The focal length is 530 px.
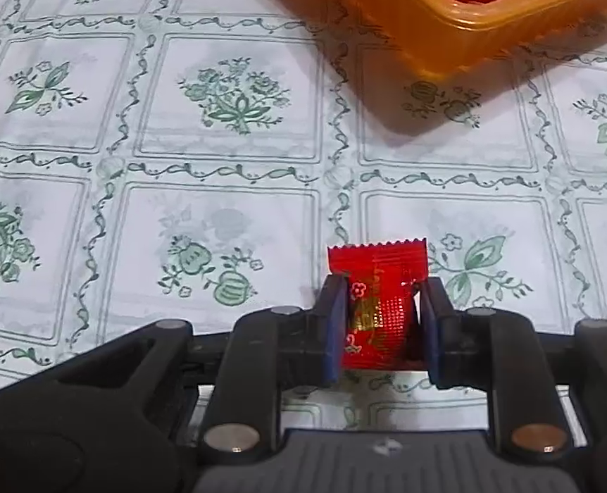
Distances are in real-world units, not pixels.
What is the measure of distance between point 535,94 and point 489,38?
0.045m

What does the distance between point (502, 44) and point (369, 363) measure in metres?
0.186

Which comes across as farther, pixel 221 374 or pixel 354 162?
pixel 354 162

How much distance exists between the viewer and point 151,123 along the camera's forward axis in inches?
9.22

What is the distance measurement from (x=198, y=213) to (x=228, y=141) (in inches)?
1.49

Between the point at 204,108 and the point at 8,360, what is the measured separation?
5.67 inches

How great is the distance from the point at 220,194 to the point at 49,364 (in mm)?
101

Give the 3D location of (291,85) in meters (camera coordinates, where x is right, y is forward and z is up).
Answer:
(-0.007, 0.245, 0.077)

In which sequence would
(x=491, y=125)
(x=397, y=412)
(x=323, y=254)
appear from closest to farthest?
(x=397, y=412) < (x=323, y=254) < (x=491, y=125)

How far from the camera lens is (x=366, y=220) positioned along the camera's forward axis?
215 millimetres

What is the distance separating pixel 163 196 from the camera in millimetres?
218

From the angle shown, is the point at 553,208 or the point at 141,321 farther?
the point at 553,208

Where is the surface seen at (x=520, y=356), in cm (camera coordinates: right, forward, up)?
(3.6, 8.3, -2.0)

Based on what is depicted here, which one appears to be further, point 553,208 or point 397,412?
point 553,208

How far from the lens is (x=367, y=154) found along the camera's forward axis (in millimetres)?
229

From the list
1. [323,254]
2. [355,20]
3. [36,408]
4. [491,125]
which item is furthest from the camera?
[355,20]

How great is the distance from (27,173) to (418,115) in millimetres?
189

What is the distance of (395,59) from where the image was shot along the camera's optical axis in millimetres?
254

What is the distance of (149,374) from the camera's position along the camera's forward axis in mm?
83

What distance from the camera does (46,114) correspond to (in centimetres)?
23.5

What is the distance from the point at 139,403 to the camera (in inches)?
2.90

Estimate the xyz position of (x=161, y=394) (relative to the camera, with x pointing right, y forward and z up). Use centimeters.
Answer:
(-2.4, 8.2, -2.5)

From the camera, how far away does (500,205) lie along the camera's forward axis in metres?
0.218
